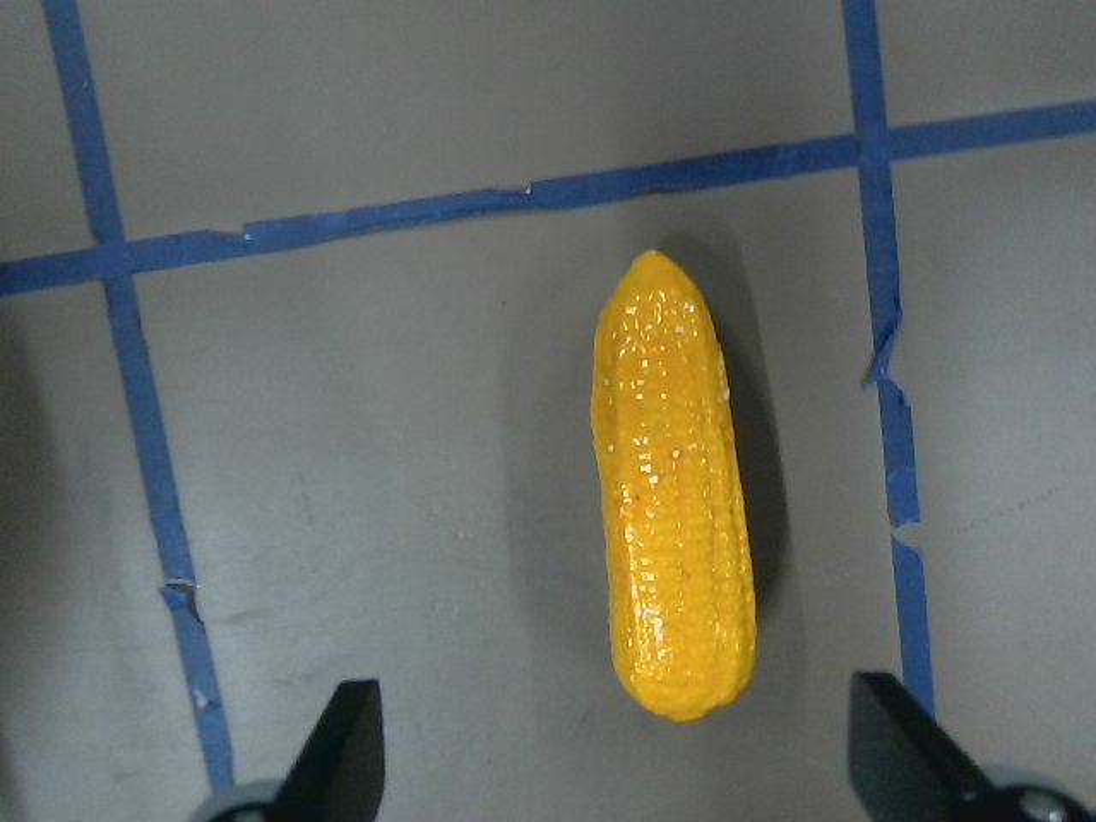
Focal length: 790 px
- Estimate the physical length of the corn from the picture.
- 13.3cm
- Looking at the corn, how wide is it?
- 3.9cm
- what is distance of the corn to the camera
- 22.0cm
